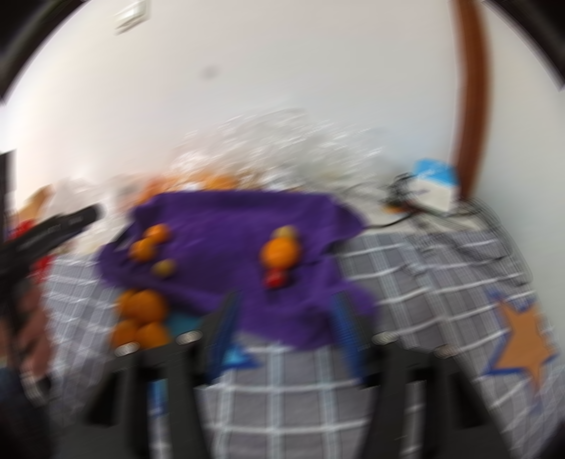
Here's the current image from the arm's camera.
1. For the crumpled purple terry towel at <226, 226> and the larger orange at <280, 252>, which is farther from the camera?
The crumpled purple terry towel.
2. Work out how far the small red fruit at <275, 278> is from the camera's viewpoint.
21.9 centimeters.
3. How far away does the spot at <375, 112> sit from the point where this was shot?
38.0 centimeters.
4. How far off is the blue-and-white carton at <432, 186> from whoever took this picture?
31.3 centimeters.
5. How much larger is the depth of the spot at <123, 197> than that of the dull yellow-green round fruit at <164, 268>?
11.6 centimeters.
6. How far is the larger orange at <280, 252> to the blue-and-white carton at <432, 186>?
29.5 centimeters.
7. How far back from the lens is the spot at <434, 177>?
31.4 centimeters.
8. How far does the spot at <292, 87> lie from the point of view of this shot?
36.1 centimeters.
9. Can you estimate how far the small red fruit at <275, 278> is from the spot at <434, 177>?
32.9 centimeters.
